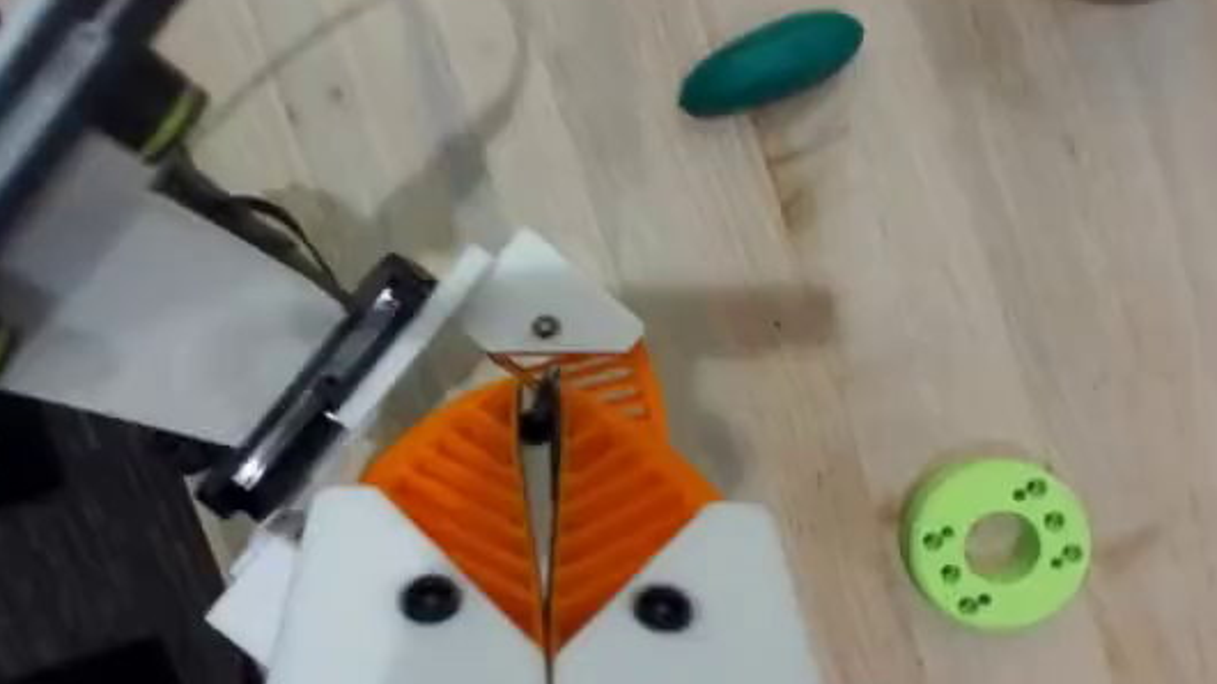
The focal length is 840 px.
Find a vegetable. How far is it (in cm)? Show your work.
Location: (772, 60)
Edge pixels: (678, 102), (862, 25)
Apparent size = sqrt((862 - 678)**2 + (102 - 25)**2) = 199 px
Real size ~ 9.3 cm
Distance from the camera = focal length * real size / apparent size = 840 * 9.3 / 199 = 39.3 cm
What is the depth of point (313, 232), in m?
0.455
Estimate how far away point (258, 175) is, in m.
0.454
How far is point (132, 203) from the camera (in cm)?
17.7
